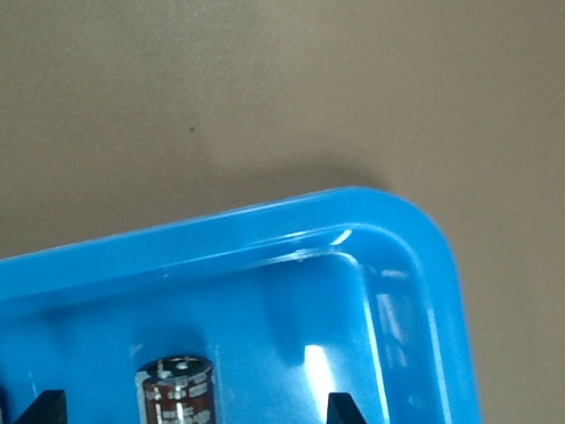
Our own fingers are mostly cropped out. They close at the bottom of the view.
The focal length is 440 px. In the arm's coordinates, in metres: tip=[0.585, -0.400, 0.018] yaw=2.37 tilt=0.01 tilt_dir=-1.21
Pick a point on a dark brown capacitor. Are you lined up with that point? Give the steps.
Dark brown capacitor: at (173, 385)
Going straight down, the gripper lands at: (196, 415)
Gap right in the image ≈ -0.008 m
Gap up in the image ≈ 0.014 m
Image right, in the arm's axes = (cos(yaw), sin(yaw)) = (cos(2.37), sin(2.37)) = (-0.717, 0.697)
Image up, in the arm's axes = (-sin(yaw), cos(yaw)) = (-0.697, -0.717)
Move = gap right × image right + gap up × image up = -0.008 × (-0.717, 0.697) + 0.014 × (-0.697, -0.717) = (-0.004, -0.016) m
Goal = tip + move = (0.585, -0.400) + (-0.004, -0.016) = (0.581, -0.416) m
Length of the move = √((-0.004)² + (-0.016)²) = 0.016 m
Lined up (within 0.02 m)? 0.016 < 0.02, so yes
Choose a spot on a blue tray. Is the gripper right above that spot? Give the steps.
Blue tray: at (310, 295)
Going straight down, the gripper lands at: (196, 415)
Gap right in the image ≈ 0.047 m
Gap up in the image ≈ 0.040 m
Image right, in the arm's axes = (cos(yaw), sin(yaw)) = (cos(2.37), sin(2.37)) = (-0.717, 0.697)
Image up, in the arm's axes = (-sin(yaw), cos(yaw)) = (-0.697, -0.717)
Move = gap right × image right + gap up × image up = 0.047 × (-0.717, 0.697) + 0.040 × (-0.697, -0.717) = (-0.062, 0.004) m
Goal = tip + move = (0.585, -0.400) + (-0.062, 0.004) = (0.523, -0.396) m
Length of the move = √((-0.062)² + 0.004²) = 0.062 m
Lined up (within 0.02 m)? 0.062 ≥ 0.02, so no
